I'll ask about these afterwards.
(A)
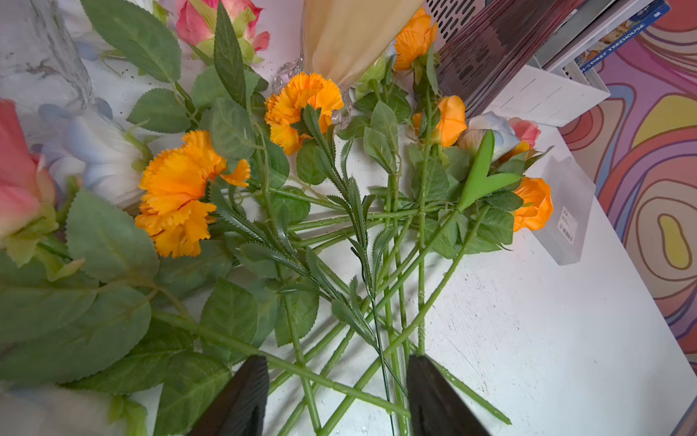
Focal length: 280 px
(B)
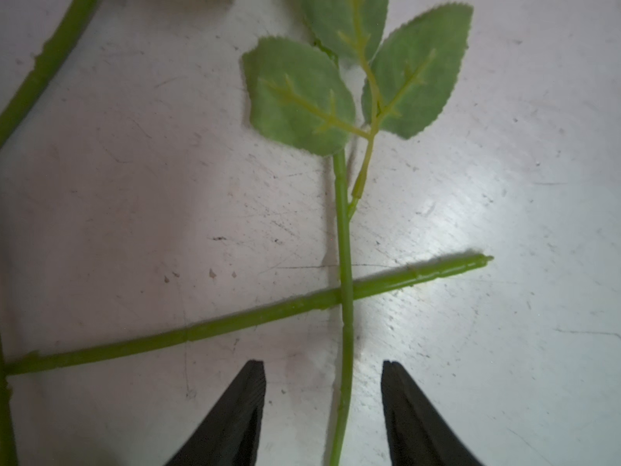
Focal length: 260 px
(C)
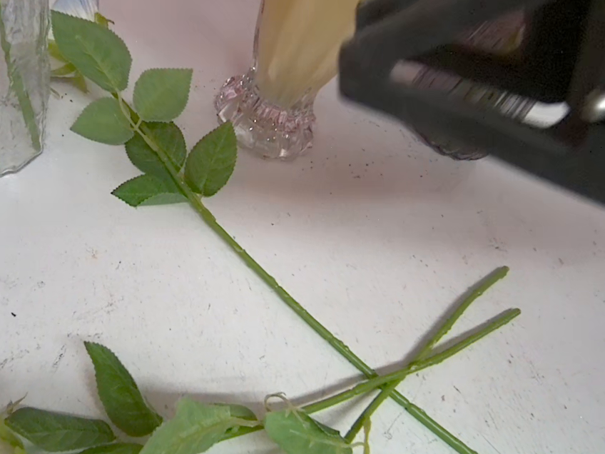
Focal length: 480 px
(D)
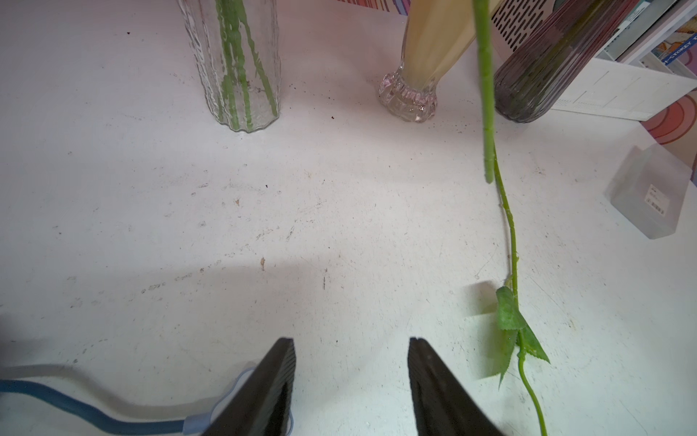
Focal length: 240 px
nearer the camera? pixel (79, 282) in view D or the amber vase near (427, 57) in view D pixel (79, 282) in view D
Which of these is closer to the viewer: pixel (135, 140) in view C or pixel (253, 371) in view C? pixel (253, 371) in view C
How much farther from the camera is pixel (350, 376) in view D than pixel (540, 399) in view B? 2.9 in
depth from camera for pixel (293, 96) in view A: 8.7 in
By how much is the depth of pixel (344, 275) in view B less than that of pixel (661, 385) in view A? 12.1 in
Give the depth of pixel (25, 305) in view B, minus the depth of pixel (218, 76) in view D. -3.8 in
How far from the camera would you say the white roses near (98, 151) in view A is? 5.8 in
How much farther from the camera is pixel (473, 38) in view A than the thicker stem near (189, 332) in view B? 8.3 in
